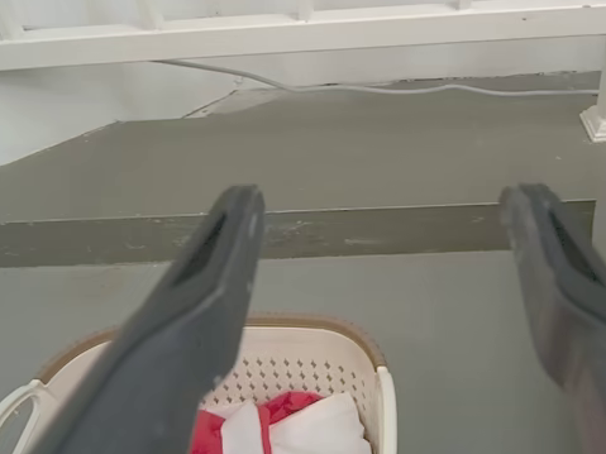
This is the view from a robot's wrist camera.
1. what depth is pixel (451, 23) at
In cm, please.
~70.8 cm
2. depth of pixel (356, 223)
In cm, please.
~75.6 cm
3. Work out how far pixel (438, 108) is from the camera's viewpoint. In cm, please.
~90.3 cm
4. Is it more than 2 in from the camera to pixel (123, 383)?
yep
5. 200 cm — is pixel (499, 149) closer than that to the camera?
yep
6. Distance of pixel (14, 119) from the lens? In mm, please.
~923 mm
